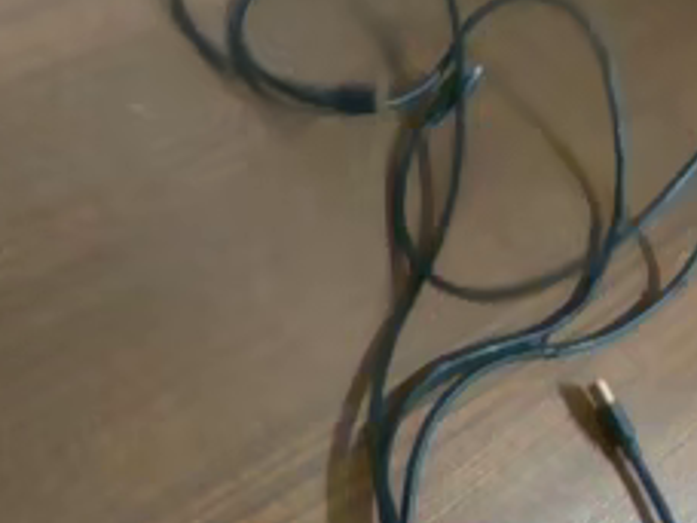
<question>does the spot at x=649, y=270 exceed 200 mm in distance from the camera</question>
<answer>Yes.</answer>
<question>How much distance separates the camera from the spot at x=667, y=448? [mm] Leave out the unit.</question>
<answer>506</answer>
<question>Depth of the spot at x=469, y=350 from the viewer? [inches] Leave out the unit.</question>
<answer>19.6</answer>
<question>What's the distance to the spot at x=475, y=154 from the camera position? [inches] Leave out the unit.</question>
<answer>22.4</answer>
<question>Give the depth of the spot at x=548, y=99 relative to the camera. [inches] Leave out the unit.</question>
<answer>24.1</answer>
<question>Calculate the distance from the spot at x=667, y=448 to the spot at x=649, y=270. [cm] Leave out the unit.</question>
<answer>10.5</answer>
